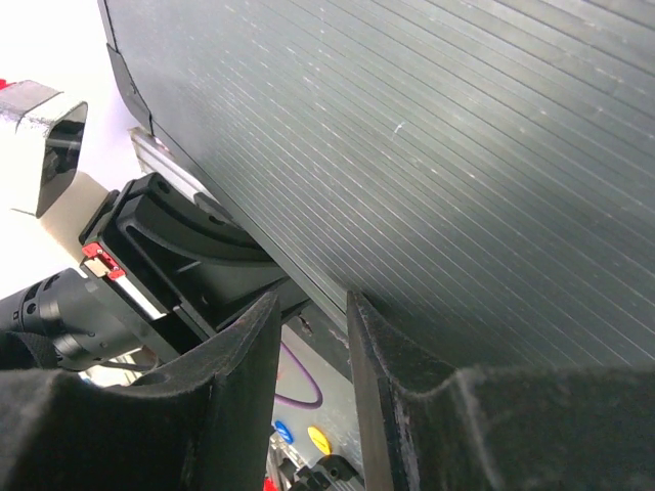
Find the real distance, not the image one, between point [555, 270] and point [285, 26]. Report lengths in centimeters. Reply in plain English.

The Euclidean distance from point [555, 270] to point [285, 26] measures 8.9 cm.

i need the depth for point [555, 270]
Report lengths in centimeters. Reply in plain English.

Measured from the camera, point [555, 270] is 7.8 cm away.

Let me check the distance from point [166, 271] to point [42, 366]. Report lengths in centimeters. Reply in plain English.

In the real scene, point [166, 271] and point [42, 366] are separated by 8.3 cm, point to point.

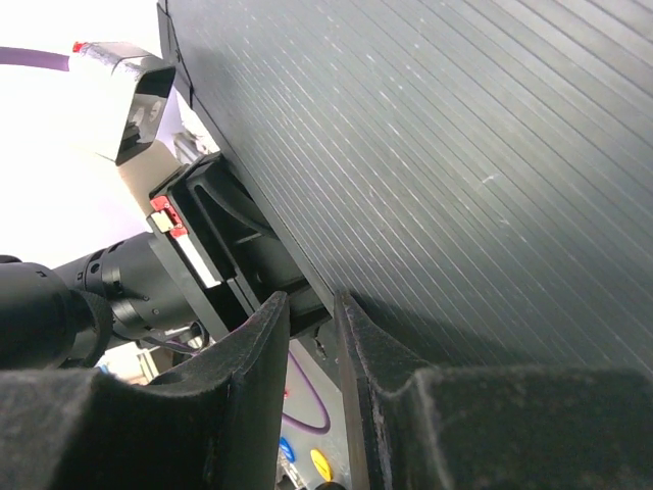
Find the real distance, not the image one, between point [65, 356] and point [533, 253]. Report lengths in centimeters. Reply in plain English.

The Euclidean distance from point [65, 356] to point [533, 253] measures 21.7 cm.

i need the depth for point [511, 221]
Report lengths in centimeters. Reply in plain English.

Measured from the camera, point [511, 221] is 7.0 cm away.

Let me check the distance from point [497, 19] to point [511, 221]. Report lengths in centimeters. Reply in plain English.

In the real scene, point [497, 19] and point [511, 221] are separated by 3.2 cm, point to point.

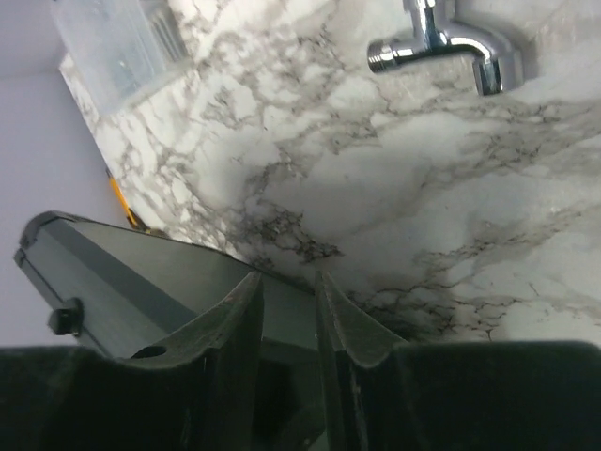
Find the real distance, not the image one, between point [312, 280] and point [579, 69]. Report lengths in centimeters. Reply in plain English.

The Euclidean distance from point [312, 280] to point [579, 69] measures 29.6 cm.

i need the depth for point [409, 100]
Report lengths in centimeters. Reply in plain English.

Measured from the camera, point [409, 100] is 23.8 cm away.

Let me check the distance from point [243, 320] to point [348, 34]. Report lengths in centimeters. Reply in plain English.

In the real scene, point [243, 320] and point [348, 34] are separated by 21.8 cm, point to point.

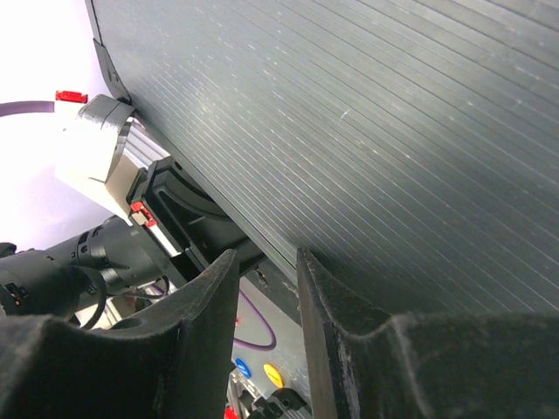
Find the real distance, not the image one, between point [224, 311] and point [106, 33]. Report lengths in centimeters. Reply in plain English.

The Euclidean distance from point [224, 311] to point [106, 33] measures 16.3 cm.

i need the depth for point [106, 33]
Report lengths in centimeters. Reply in plain English.

Measured from the camera, point [106, 33] is 18.0 cm away.

Let me check the distance from point [470, 137] to point [65, 232]. Report lengths in centimeters. Reply in plain English.

In the real scene, point [470, 137] and point [65, 232] are separated by 73.2 cm, point to point.

